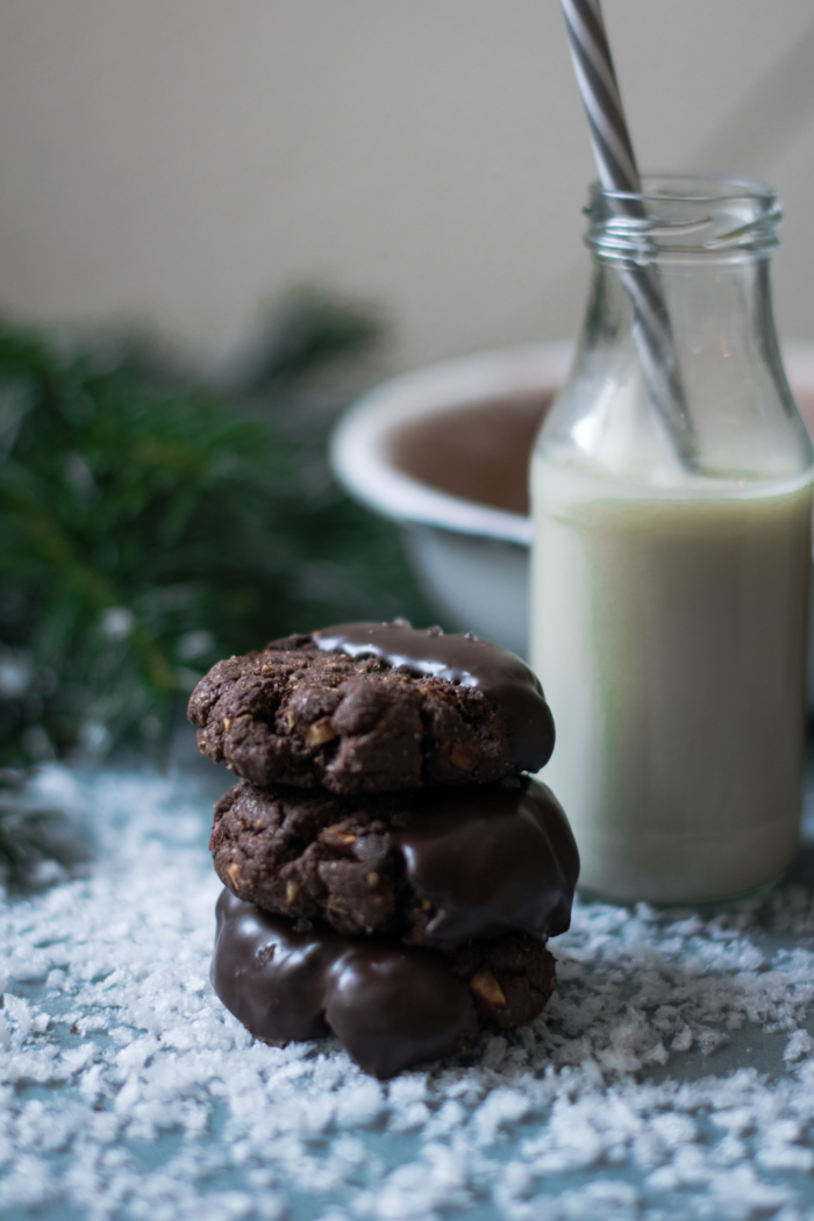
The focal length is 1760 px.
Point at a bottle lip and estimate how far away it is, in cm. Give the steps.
Position in the image: (683, 218)
Edges: (590, 222), (780, 215)
Size in pixels = sqrt((780 - 590)**2 + (222 - 215)**2) = 190 px
True size ~ 3.9 cm
Distance from the camera = focal length * true size / size in pixels = 1760 * 3.9 / 190 = 36.1 cm
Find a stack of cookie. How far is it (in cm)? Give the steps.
Position in the image: (384, 840)
Edges: (358, 625), (413, 1064)
Size in pixels = sqrt((413 - 358)**2 + (1064 - 625)**2) = 442 px
True size ~ 8.2 cm
Distance from the camera = focal length * true size / size in pixels = 1760 * 8.2 / 442 = 32.7 cm
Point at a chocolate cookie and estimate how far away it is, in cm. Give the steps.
Position in the image: (404, 857)
Edges: (211, 847), (576, 869)
Size in pixels = sqrt((576 - 211)**2 + (869 - 847)**2) = 366 px
True size ~ 6.8 cm
Distance from the camera = focal length * true size / size in pixels = 1760 * 6.8 / 366 = 32.7 cm
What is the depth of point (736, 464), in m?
0.374
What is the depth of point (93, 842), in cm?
42.2
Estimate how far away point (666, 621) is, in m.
0.372
